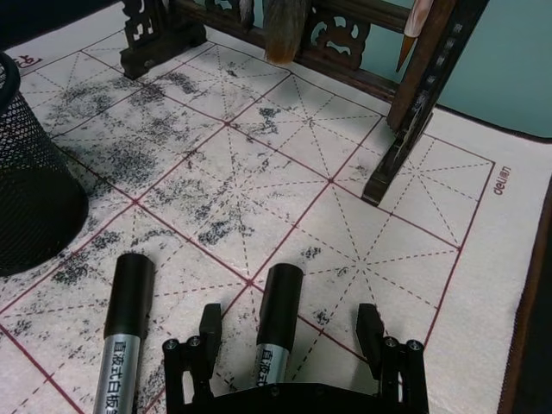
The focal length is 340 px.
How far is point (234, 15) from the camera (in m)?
0.268
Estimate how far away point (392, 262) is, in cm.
21.4
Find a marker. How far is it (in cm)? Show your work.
Location: (129, 308)
Opposite edges: (104, 331), (143, 338)
Size in the image = √((143 − 104)² + (338 − 331)²) = 40 px
True size ≈ 1.9 cm
Distance from the camera = focal length × true size / size in the image = 340 × 1.9 / 40 = 16.1 cm
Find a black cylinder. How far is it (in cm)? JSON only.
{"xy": [43, 202], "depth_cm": 18.6}
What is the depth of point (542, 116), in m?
0.285
